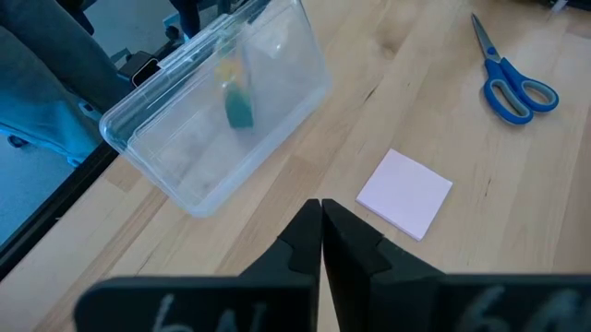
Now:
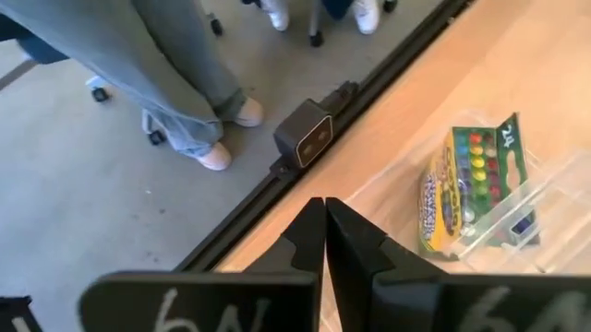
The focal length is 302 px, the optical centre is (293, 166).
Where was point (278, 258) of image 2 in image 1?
on the gripper
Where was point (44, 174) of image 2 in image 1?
out of view
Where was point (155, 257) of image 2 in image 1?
hidden
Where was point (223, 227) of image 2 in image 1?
[94, 153]
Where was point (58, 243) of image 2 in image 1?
out of view
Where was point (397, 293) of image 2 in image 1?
on the gripper
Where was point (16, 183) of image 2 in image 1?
out of view
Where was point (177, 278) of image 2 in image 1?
on the gripper
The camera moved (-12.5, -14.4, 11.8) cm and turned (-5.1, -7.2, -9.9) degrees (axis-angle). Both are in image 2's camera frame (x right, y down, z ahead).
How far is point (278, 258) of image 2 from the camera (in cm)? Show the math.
Same point in image 1: it moves with the camera, so can't triangulate
Estimated depth ≈ 6.5 cm
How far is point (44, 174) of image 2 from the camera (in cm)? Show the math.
Same point in image 1: out of view, so can't triangulate
Estimated depth ≈ 119.7 cm
